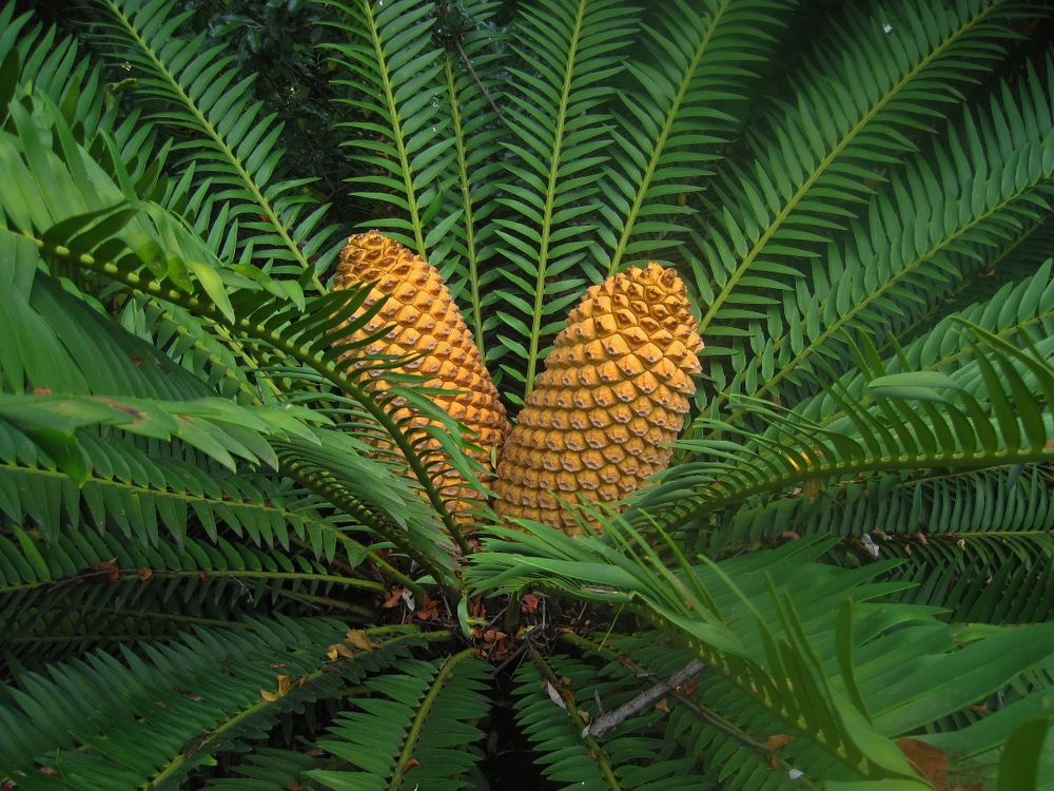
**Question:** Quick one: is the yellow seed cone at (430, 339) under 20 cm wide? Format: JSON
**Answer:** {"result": true}

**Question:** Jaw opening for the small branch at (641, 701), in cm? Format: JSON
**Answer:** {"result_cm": 1.5}

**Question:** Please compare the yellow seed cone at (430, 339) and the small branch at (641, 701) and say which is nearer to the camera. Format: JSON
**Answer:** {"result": "small branch"}

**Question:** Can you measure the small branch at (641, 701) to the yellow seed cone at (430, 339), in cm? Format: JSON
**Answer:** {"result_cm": 53.9}

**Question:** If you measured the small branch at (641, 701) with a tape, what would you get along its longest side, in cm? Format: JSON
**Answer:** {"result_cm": 15.0}

